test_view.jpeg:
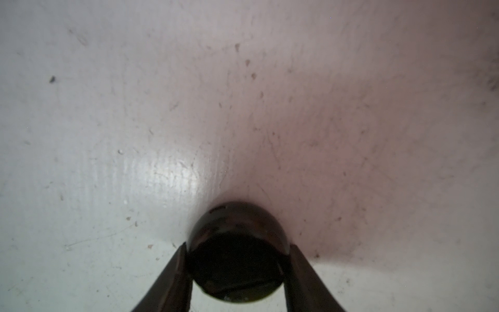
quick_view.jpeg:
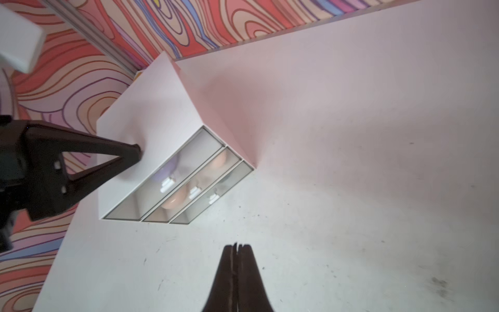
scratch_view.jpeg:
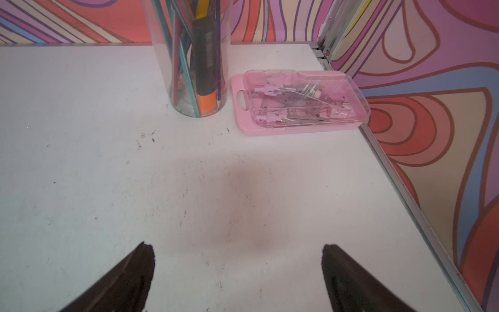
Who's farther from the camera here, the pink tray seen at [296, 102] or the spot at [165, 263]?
the pink tray seen at [296, 102]
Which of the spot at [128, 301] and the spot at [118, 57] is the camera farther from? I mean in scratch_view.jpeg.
The spot at [118, 57] is the farther one.
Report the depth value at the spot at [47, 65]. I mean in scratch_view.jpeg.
The camera is 270 mm from the spot at [47, 65].
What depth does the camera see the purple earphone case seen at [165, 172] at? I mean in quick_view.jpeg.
The camera is 208 mm from the purple earphone case seen at [165, 172].
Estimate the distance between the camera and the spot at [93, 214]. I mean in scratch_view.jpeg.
181 mm or so.
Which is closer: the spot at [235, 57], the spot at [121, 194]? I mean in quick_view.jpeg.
That's the spot at [121, 194].
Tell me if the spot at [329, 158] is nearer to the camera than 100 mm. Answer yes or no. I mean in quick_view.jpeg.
no
